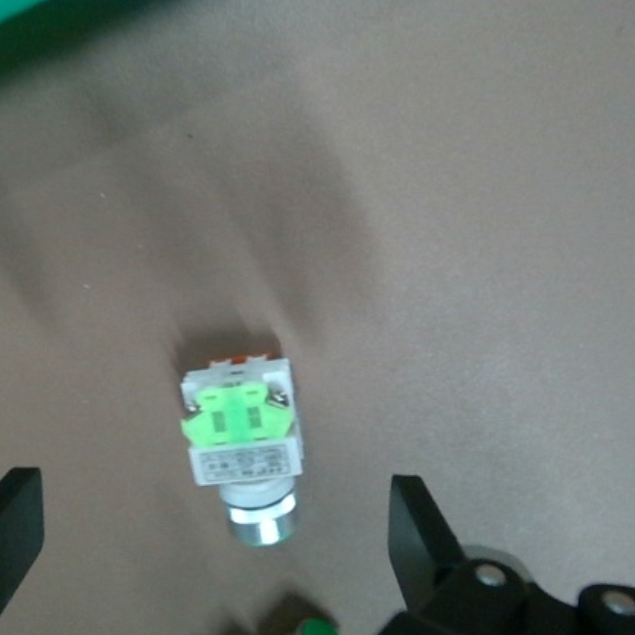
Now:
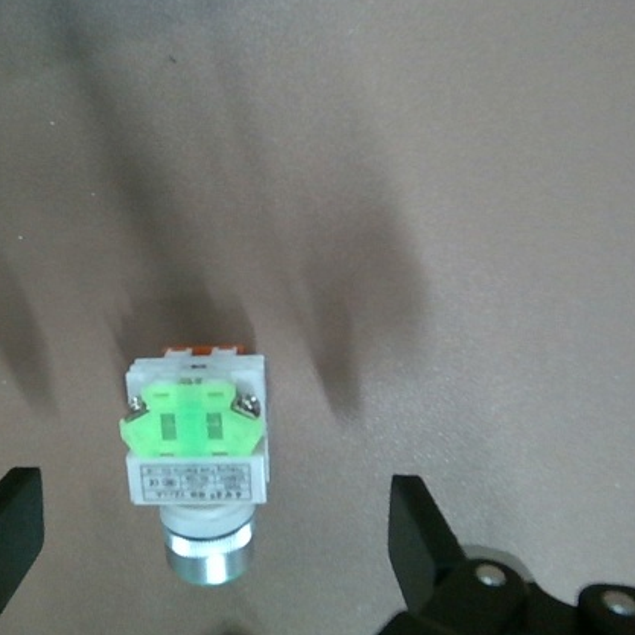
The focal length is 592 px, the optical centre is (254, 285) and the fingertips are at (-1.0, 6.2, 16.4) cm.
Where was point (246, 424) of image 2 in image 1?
[279, 414]
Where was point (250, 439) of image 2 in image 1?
[283, 425]
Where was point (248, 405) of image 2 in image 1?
[279, 399]
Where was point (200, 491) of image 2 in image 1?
[248, 469]
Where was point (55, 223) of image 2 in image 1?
[113, 271]
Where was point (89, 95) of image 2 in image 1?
[128, 170]
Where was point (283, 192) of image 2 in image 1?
[289, 228]
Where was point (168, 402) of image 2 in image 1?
[216, 403]
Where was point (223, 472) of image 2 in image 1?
[265, 453]
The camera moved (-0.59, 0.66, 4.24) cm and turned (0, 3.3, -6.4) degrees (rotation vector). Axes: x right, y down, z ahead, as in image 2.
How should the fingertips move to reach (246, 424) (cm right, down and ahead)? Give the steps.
Match in image 1: (279, 414)
Lens distortion: small
With the camera's turn undone = (279, 414) rotated by (0, -3.3, 6.4) degrees = (230, 414)
Shift in x = 230 - 246 = -16 px
Pixels from centre = 230 - 254 = -24 px
Depth = (focal length * move right - pixels from centre * move ahead) / shift = (592 * (-0.59) - (-24) * 4.24) / (-16) = (-349.28 - (-101.76)) / (-16) = -247.52 / (-16) = 15.5 cm
Right of the camera = (x - centre x) * depth / focal length = (246 - 254) * 15.5 / 592 = -0.2 cm
Down from the camera = (y - centre y) * depth / focal length = (424 - 285) * 15.5 / 592 = 3.6 cm
Offset = (right, down, depth) - fingertips = (-0.2, 3.6, 15.5) - (-1.0, 6.2, 16.4) = (0.8, -2.6, -0.9) cm
Between the fingers? no
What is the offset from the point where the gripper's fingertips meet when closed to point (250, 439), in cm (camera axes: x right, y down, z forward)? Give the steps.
Match in image 1: (283, 425)
Lens distortion: small
With the camera's turn undone = (283, 425) rotated by (0, -3.3, 6.4) degrees = (233, 425)
Shift in x = 233 - 250 = -17 px
Pixels from centre = 233 - 254 = -21 px
Depth = (focal length * move right - pixels from centre * move ahead) / shift = (592 * (-0.59) - (-21) * 4.24) / (-17) = (-349.28 - (-89.04)) / (-17) = -260.24 / (-17) = 15.3 cm
Right of the camera = (x - centre x) * depth / focal length = (250 - 254) * 15.3 / 592 = -0.1 cm
Down from the camera = (y - centre y) * depth / focal length = (439 - 285) * 15.3 / 592 = 4.0 cm
Offset = (right, down, depth) - fingertips = (-0.1, 4.0, 15.3) - (-1.0, 6.2, 16.4) = (0.9, -2.2, -1.1) cm
Between the fingers? no
